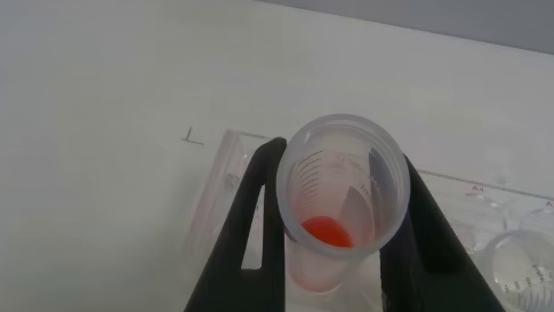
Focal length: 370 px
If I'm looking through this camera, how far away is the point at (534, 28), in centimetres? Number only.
29.8
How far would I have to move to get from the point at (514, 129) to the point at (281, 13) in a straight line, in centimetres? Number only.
22.1
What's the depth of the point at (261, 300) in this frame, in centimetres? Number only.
7.1
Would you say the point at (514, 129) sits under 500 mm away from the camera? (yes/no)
Yes
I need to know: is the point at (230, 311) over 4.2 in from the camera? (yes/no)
No
